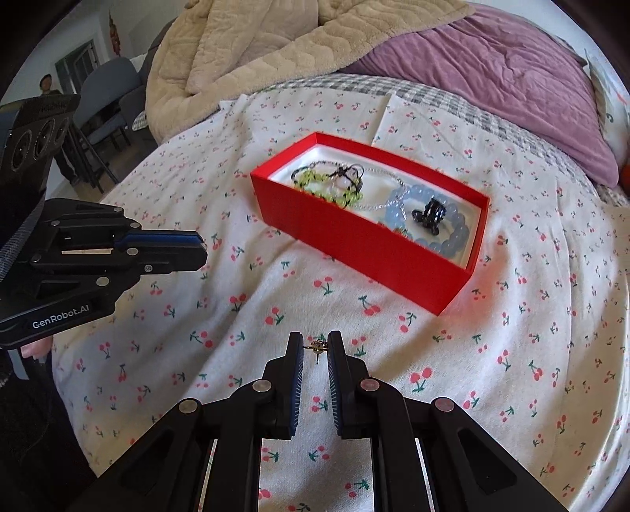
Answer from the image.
As seen in the photo, which lies farther from the camera: point [395, 266] or point [210, 179]?
Answer:
point [210, 179]
distance point [153, 238] and point [210, 179]
Give it in cm.
Answer:
18.4
Assess if point [439, 379] is at a larger distance from the camera than point [199, 191]. (Y/N)
Answer:
N
What depth would a depth sensor at the camera report for point [195, 345] (cm)?
Answer:
16.1
